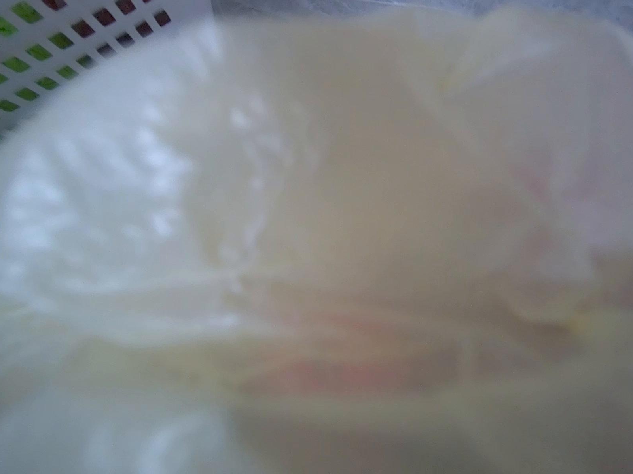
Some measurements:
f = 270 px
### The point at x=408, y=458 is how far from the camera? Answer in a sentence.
Looking through the camera, the point at x=408, y=458 is about 4.5in away.

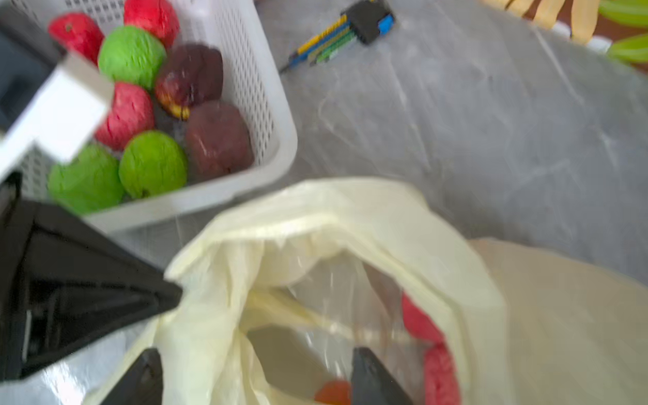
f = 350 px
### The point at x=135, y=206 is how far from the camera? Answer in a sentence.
Looking through the camera, the point at x=135, y=206 is about 9.2in away.

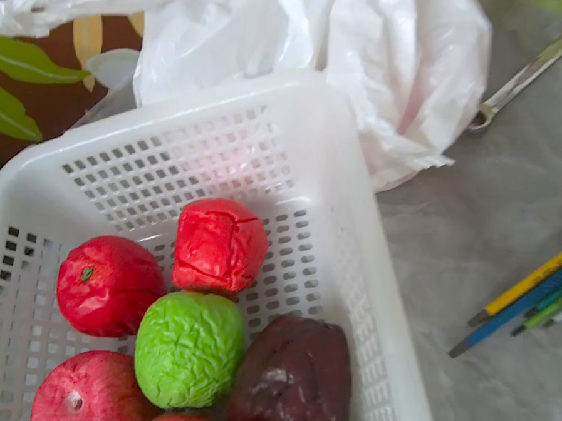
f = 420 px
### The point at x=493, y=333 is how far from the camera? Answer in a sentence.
Looking through the camera, the point at x=493, y=333 is about 11.2in away.

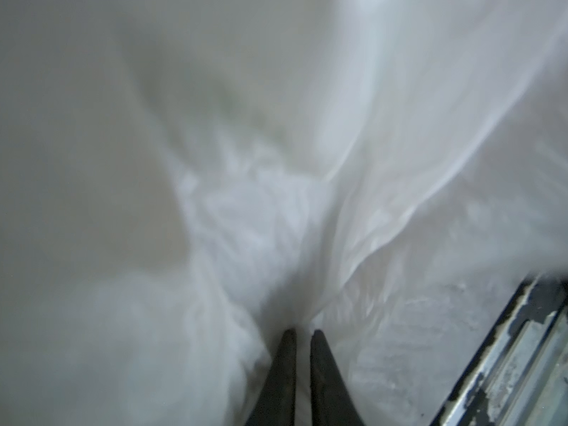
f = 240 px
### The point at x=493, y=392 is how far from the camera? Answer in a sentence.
Looking through the camera, the point at x=493, y=392 is about 5.7in away.

